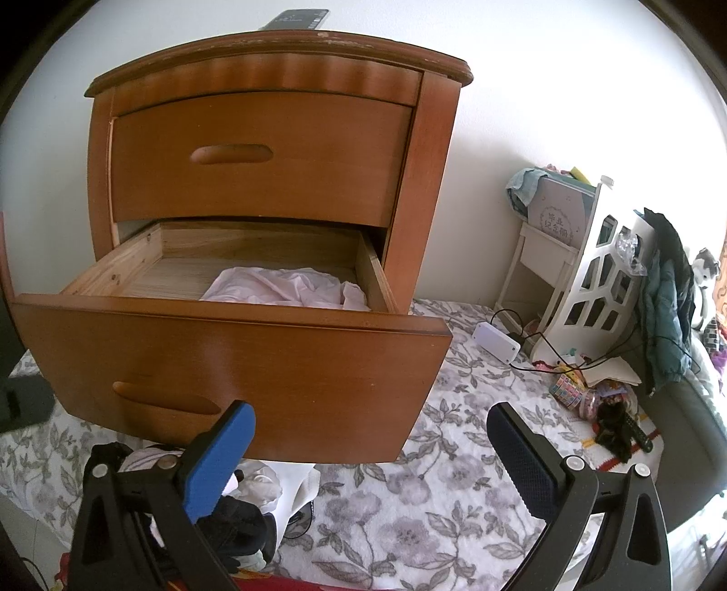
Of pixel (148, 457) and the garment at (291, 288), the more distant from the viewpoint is the garment at (291, 288).
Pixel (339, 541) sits 24.5 cm from the camera.
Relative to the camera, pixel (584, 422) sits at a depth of 44.8 cm.
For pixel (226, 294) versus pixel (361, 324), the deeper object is pixel (226, 294).
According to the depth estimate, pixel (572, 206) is 47.5 cm from the camera.
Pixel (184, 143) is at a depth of 21.6 cm.
